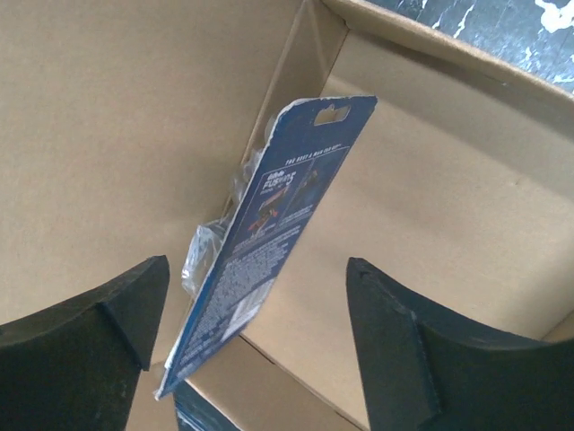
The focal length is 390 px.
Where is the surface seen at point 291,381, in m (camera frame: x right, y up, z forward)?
(0.003, -0.137, 0.319)

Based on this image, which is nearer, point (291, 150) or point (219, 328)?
point (291, 150)

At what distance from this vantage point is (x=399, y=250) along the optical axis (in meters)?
0.26

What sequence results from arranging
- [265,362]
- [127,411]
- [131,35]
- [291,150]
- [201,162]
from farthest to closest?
[265,362], [201,162], [291,150], [131,35], [127,411]

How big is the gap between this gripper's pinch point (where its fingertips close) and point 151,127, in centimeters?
7.4

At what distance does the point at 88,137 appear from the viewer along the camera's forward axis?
142 millimetres

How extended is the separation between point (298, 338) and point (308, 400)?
0.168ft

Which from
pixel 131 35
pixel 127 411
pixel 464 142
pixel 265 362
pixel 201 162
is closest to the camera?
pixel 127 411

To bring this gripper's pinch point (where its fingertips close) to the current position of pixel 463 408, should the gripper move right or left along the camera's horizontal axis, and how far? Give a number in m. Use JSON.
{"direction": "right", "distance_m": 0.041}

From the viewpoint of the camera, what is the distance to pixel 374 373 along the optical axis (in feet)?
0.36

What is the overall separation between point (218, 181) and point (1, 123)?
0.12 metres

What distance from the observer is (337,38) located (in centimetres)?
23.2

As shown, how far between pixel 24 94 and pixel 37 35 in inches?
0.71

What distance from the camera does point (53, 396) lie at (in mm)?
70

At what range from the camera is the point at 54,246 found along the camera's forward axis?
156 mm

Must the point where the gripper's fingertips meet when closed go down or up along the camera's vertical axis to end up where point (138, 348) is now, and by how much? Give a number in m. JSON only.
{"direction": "down", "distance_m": 0.021}

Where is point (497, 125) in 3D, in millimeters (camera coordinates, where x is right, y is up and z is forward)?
(116, 50, 218)

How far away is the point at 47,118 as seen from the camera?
12.6cm

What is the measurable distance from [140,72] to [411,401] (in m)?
0.14

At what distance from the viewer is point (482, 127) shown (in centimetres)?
22.2

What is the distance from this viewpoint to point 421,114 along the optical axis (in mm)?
232

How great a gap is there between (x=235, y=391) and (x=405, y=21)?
10.50 inches

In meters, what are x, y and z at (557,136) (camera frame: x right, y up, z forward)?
(0.143, 0.042, 0.209)

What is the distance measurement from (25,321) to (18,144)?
7.0cm

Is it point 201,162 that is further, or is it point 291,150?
point 201,162

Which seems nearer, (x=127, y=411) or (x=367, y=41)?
(x=127, y=411)

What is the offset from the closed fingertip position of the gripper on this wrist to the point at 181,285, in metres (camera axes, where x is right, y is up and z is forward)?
(-0.055, -0.026, 0.095)
